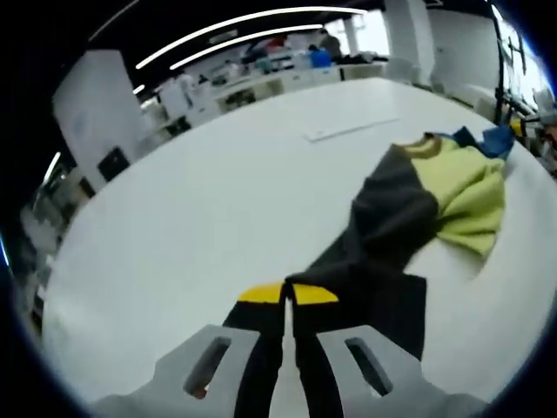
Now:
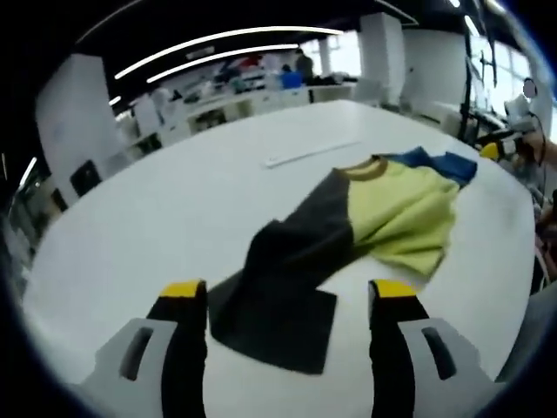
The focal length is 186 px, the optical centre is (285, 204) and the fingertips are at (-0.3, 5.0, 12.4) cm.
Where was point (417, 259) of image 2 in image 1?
[477, 240]
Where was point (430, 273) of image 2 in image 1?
[486, 255]
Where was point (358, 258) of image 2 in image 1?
[430, 238]
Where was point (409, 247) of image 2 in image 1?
[470, 228]
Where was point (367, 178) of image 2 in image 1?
[427, 156]
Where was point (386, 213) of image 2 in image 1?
[452, 193]
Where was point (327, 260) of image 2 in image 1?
[408, 240]
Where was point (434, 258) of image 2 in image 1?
[492, 240]
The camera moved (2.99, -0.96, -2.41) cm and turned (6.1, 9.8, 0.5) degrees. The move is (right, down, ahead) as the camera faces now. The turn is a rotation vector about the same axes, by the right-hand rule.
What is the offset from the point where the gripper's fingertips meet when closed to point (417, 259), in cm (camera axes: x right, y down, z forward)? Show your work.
Match in image 1: (477, 240)
Lens distortion: too large to triangulate
Depth by eye ≈ 16.3 cm
Right of the camera ≈ 14.9 cm
Down from the camera ≈ 6.2 cm
From the fingertips = (right, down, depth) − fingertips = (14.9, 6.2, 16.3) − (-0.3, 5.0, 12.4) = (15.2, 1.2, 3.9) cm
If I closed now, would that point be between the fingertips? no
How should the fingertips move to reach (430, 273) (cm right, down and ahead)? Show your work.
Match in image 1: (486, 255)
Lens distortion: too large to triangulate
Depth by eye ≈ 16.0 cm
Right of the camera ≈ 17.5 cm
Down from the camera ≈ 8.4 cm
From the fingertips = (right, down, depth) − fingertips = (17.5, 8.4, 16.0) − (-0.3, 5.0, 12.4) = (17.8, 3.4, 3.6) cm
If I closed now, would that point be between the fingertips? no
